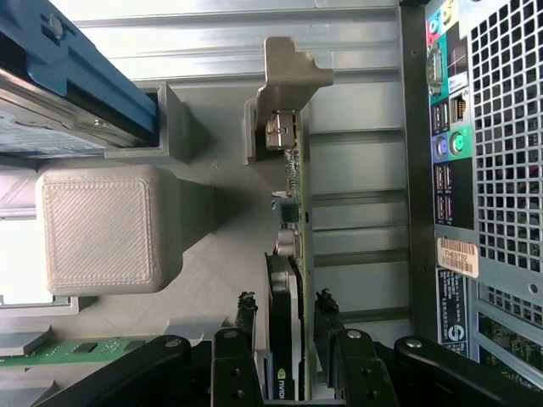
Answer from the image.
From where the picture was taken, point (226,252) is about 21.5 centimetres away.
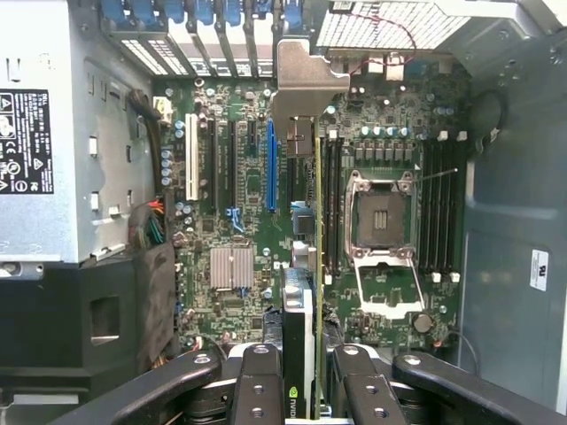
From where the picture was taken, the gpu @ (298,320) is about 12.2 centimetres away.
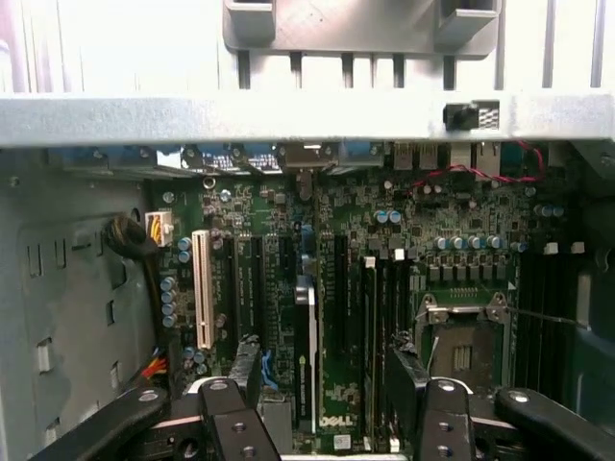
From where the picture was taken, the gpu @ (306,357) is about 21.9 centimetres away.
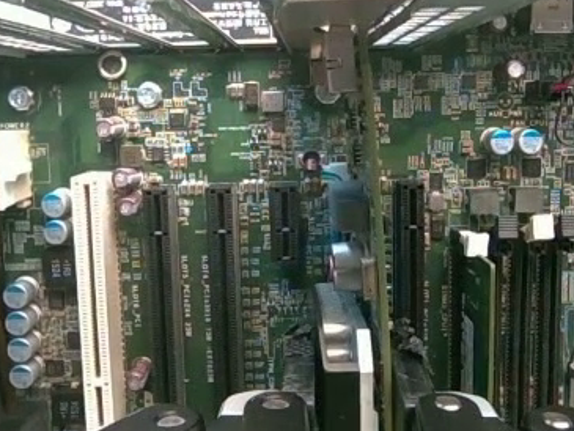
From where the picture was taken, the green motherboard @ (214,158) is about 20.7 centimetres away.
